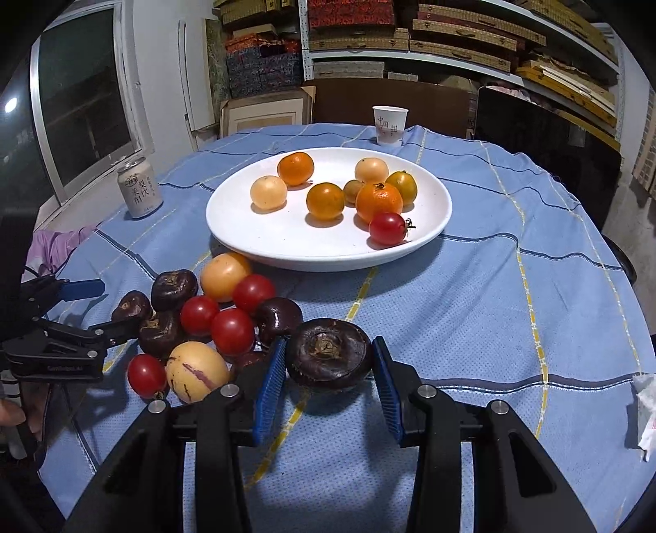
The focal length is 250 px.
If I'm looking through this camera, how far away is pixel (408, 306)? Roughly 7.0 in.
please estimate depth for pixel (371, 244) Roughly 8.6 in.
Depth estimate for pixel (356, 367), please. Roughly 4.3 in.
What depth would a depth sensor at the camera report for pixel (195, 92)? Roughly 42.3 in.
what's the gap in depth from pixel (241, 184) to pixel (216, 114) Roughly 39.5 in.
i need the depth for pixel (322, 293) Roughly 7.6 in.
